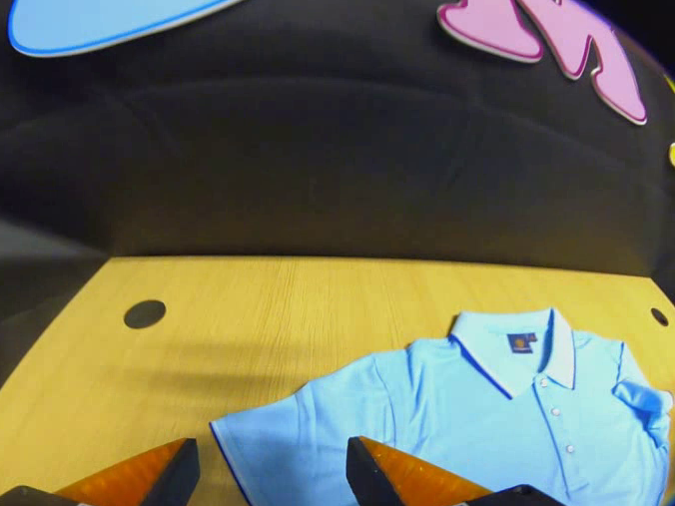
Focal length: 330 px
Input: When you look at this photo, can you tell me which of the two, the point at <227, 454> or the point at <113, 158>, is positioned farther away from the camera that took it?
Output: The point at <113, 158>
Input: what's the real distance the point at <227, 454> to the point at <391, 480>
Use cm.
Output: Roughly 14.9 cm
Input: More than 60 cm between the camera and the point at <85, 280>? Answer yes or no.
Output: No
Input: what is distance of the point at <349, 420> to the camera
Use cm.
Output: Roughly 21.6 cm
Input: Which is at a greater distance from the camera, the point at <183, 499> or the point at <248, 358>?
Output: The point at <248, 358>
